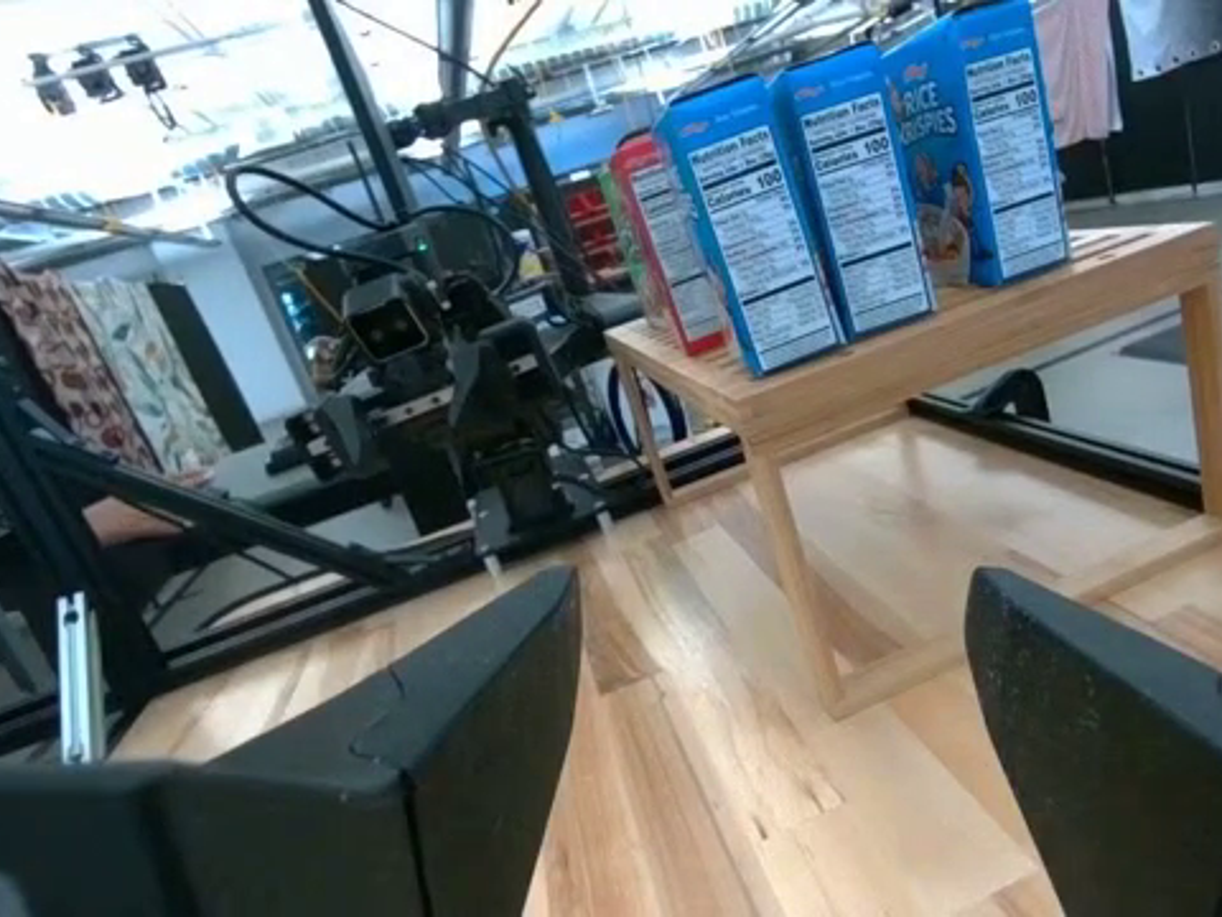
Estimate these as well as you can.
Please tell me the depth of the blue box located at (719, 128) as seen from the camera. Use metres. Looks like 0.348 metres.
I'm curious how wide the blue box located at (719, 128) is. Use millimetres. I'd say 48 millimetres.
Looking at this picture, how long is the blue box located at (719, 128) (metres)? Looks like 0.123 metres.
